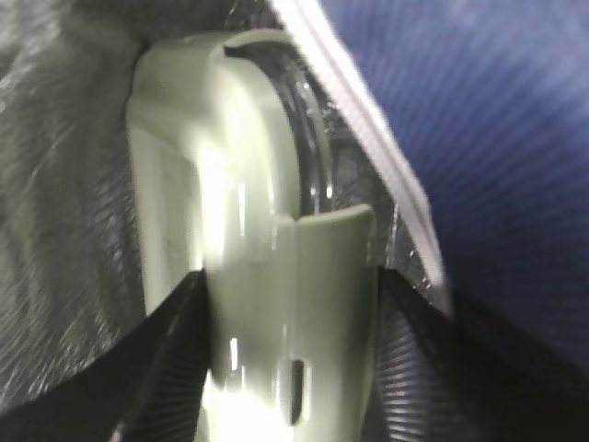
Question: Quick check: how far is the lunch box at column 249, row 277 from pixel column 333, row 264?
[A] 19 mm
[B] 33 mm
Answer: [A] 19 mm

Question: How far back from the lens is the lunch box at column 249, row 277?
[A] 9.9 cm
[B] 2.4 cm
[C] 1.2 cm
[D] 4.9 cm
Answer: [A] 9.9 cm

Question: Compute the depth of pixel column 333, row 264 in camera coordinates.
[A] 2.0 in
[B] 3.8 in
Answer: [B] 3.8 in

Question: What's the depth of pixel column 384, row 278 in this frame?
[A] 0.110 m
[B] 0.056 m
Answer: [A] 0.110 m

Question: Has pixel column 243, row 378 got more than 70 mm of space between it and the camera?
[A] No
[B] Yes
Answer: [B] Yes

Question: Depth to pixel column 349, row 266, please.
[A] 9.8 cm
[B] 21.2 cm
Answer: [A] 9.8 cm

